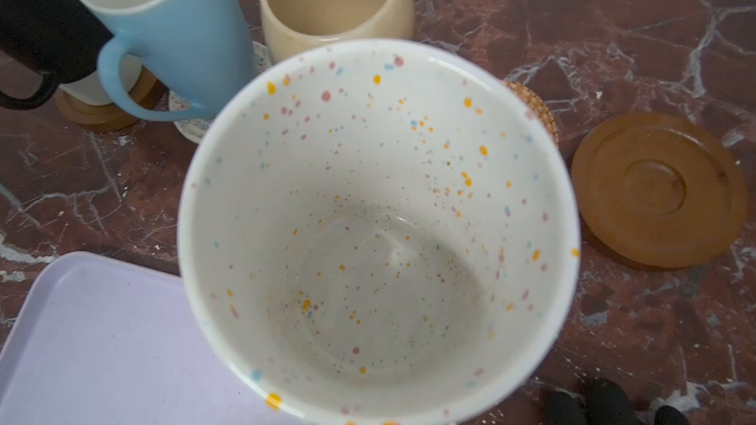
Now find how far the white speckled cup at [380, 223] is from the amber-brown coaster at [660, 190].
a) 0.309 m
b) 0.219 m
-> b) 0.219 m
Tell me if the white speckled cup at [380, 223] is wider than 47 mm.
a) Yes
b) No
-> a) Yes
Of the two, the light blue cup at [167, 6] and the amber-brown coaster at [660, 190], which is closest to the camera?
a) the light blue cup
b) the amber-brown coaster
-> a) the light blue cup
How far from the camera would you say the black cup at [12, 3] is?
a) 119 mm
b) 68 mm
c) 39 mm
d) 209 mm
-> d) 209 mm
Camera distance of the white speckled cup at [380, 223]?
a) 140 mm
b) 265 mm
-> a) 140 mm
